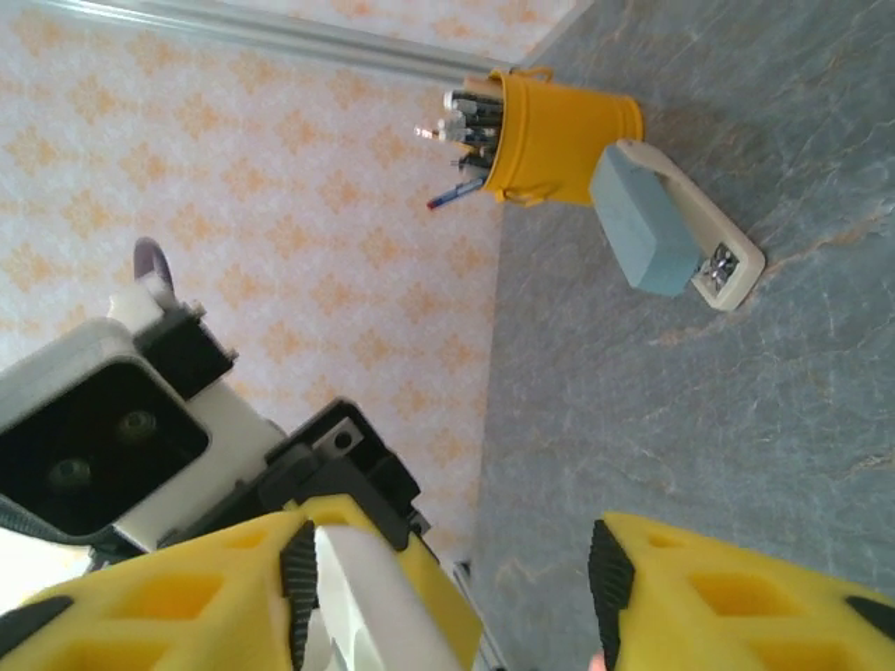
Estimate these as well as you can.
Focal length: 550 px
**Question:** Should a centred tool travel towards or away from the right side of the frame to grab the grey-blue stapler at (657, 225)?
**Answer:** Towards.

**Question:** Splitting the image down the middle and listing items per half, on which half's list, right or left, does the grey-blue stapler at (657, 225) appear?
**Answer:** Right.

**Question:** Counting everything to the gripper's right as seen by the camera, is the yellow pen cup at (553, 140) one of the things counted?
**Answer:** Yes.

